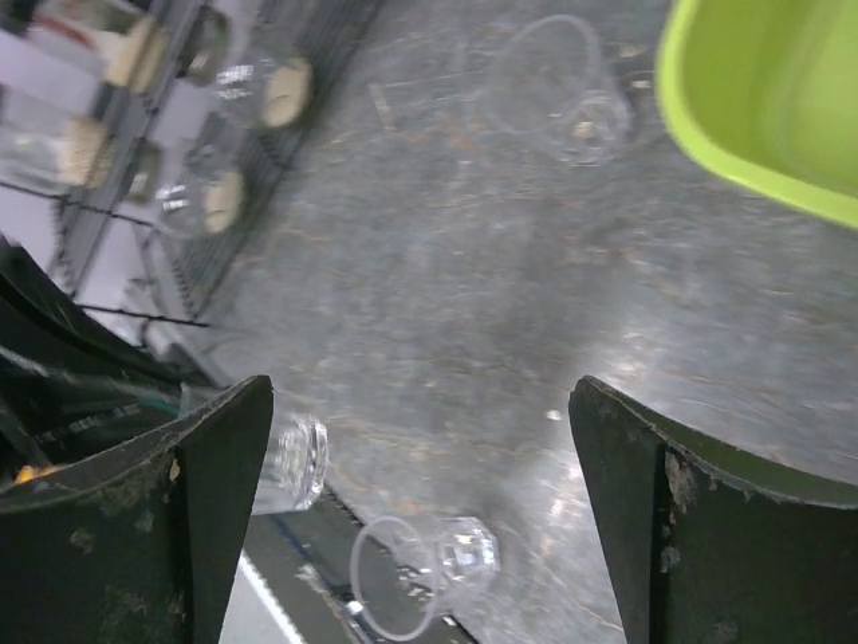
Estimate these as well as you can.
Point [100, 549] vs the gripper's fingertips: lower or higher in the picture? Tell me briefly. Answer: In the picture, point [100, 549] appears lower than the gripper's fingertips.
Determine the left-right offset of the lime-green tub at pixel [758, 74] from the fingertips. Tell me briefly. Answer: Around 0.157 metres to the right.
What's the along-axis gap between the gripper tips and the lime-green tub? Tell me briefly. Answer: Approx. 0.158 metres.
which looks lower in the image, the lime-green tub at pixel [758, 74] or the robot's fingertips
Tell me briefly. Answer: The robot's fingertips are lower in the image.
